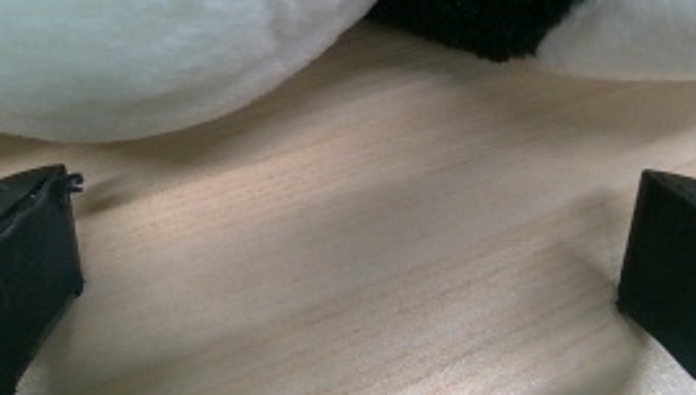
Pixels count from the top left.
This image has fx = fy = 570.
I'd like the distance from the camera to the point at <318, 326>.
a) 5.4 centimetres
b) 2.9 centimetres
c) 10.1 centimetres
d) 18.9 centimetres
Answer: c
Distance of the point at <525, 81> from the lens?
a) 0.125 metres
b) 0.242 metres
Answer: a
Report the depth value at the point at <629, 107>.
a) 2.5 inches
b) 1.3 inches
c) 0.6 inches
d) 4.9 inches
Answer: d
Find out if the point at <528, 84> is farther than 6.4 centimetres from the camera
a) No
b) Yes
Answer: b
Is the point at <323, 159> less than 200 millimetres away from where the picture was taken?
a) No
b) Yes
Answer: b
